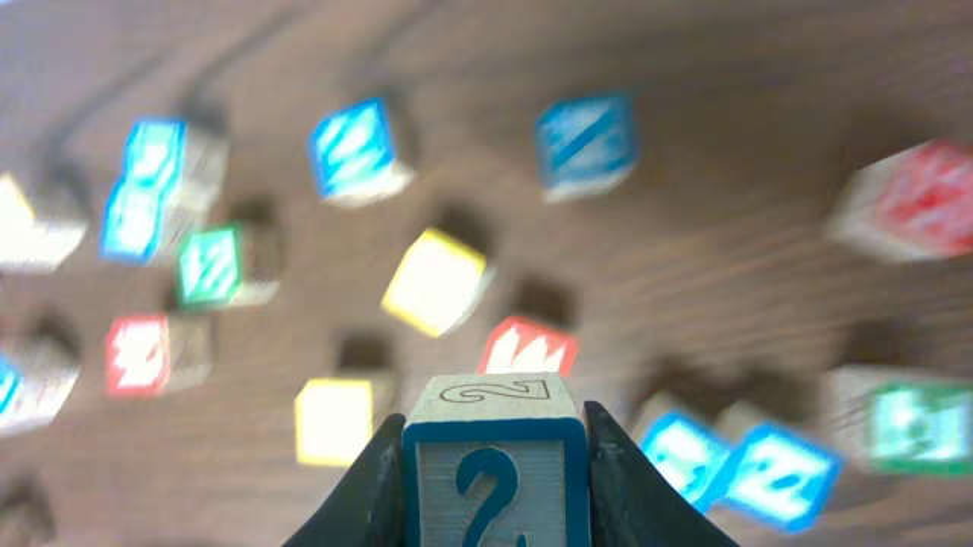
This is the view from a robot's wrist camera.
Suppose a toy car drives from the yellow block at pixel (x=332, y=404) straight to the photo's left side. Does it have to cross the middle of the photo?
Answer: no
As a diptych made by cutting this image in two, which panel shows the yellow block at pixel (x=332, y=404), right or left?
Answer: left
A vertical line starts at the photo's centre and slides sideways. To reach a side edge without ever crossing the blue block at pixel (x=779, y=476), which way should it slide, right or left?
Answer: left
